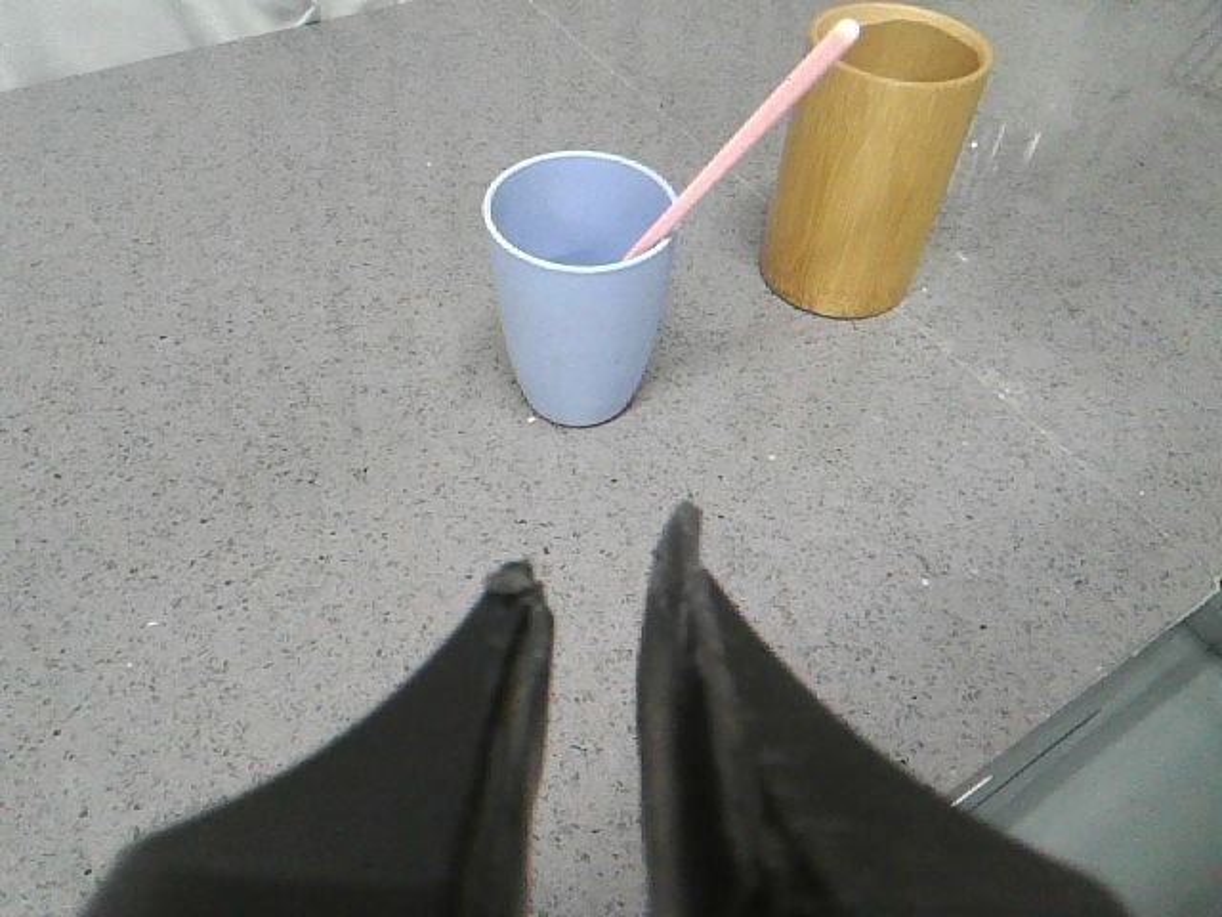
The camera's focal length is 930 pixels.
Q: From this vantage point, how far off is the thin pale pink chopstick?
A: 34.1 cm
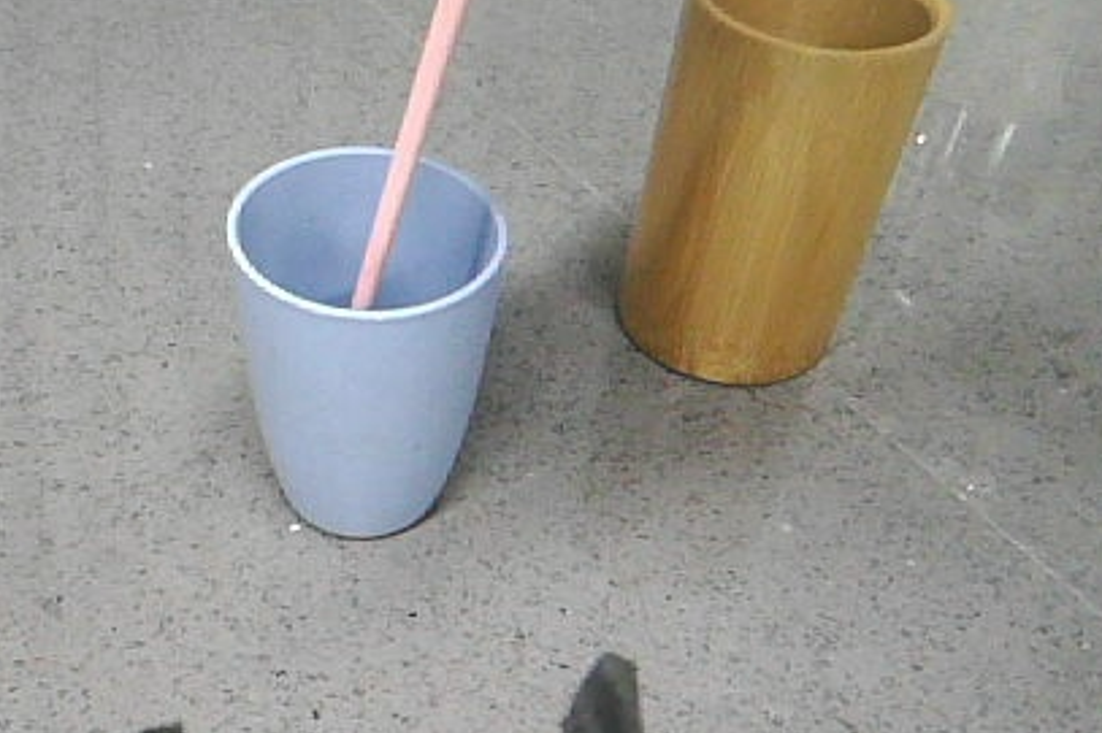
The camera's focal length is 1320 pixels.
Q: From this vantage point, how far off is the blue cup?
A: 36.9 cm
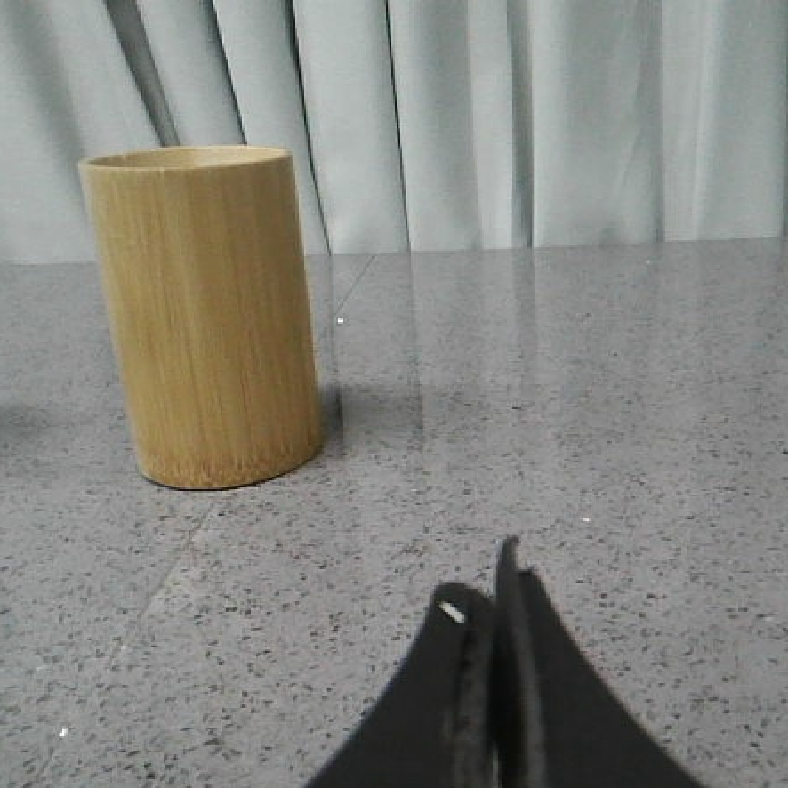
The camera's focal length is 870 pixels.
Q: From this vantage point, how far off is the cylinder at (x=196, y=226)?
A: 32.4 cm
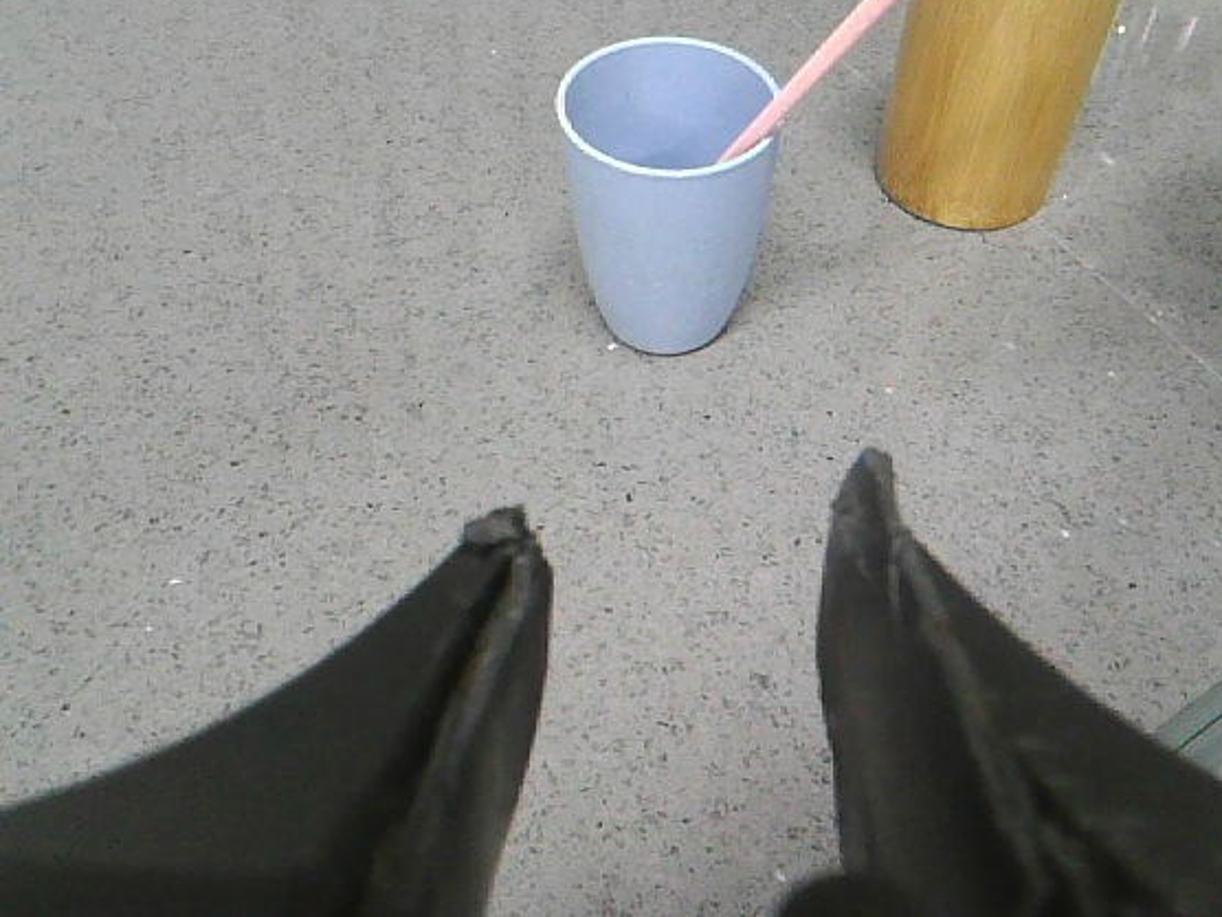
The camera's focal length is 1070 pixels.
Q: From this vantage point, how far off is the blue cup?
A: 36.3 cm
